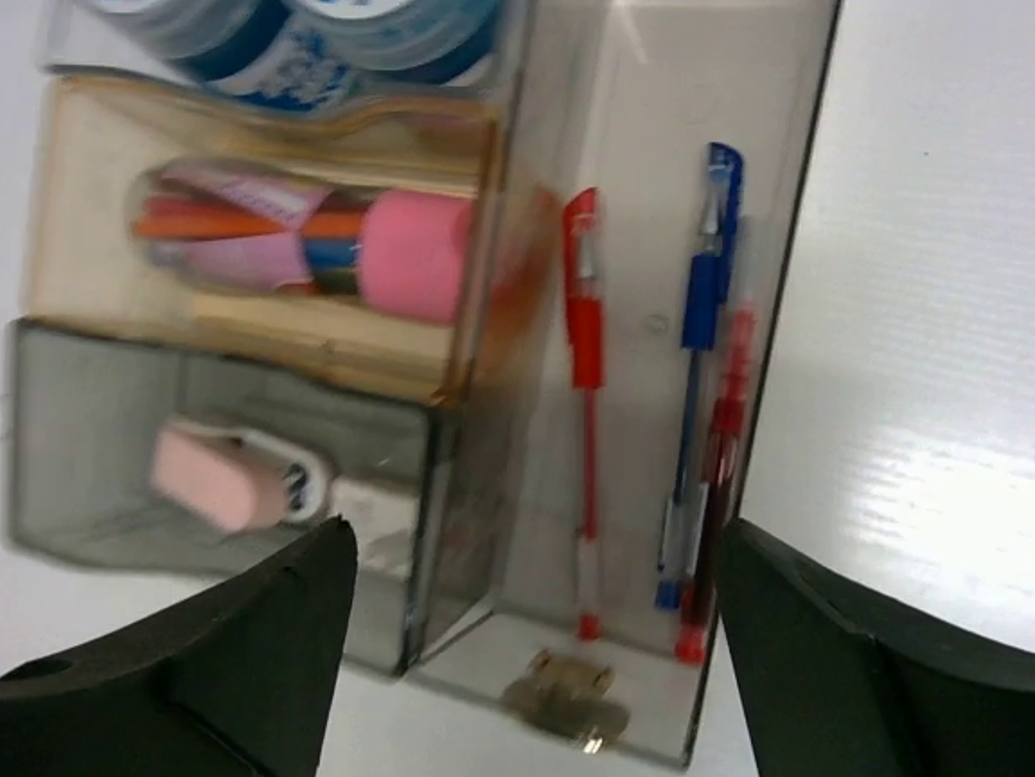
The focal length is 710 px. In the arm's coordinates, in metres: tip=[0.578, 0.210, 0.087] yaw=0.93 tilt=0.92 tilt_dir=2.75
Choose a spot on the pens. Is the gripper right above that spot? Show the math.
Pens: at (583, 387)
Where the gripper would land: (627, 501)
Offset right in the picture ≈ -0.014 m
Offset up in the picture ≈ 0.038 m
Picture right, in the arm's axes = (cos(yaw), sin(yaw)) = (cos(0.93), sin(0.93)) = (0.598, 0.802)
Picture up, in the arm's axes = (-sin(yaw), cos(yaw)) = (-0.802, 0.598)
Move = offset right · picture right + offset up · picture up = -0.014 · (0.598, 0.802) + 0.038 · (-0.802, 0.598) = (-0.039, 0.011) m
Target = tip + move = (0.578, 0.210) + (-0.039, 0.011) = (0.539, 0.221) m
Distance to move = √((-0.039)² + 0.011²) = 0.041 m
Lined up (within 0.02 m)? 0.041 ≥ 0.02, so no
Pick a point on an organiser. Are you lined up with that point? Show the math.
Organiser: at (432, 531)
Where the gripper would land: (627, 501)
Offset right in the picture ≈ -0.041 m
Offset up in the picture ≈ -0.004 m
Picture right, in the arm's axes = (cos(yaw), sin(yaw)) = (cos(0.93), sin(0.93)) = (0.598, 0.802)
Picture up, in the arm's axes = (-sin(yaw), cos(yaw)) = (-0.802, 0.598)
Move = offset right · picture right + offset up · picture up = -0.041 · (0.598, 0.802) + (-0.004) · (-0.802, 0.598) = (-0.021, -0.035) m
Target = tip + move = (0.578, 0.210) + (-0.021, -0.035) = (0.557, 0.175) m
Distance to move = √((-0.021)² + (-0.035)²) = 0.041 m
Lined up (within 0.02 m)? 0.041 ≥ 0.02, so no
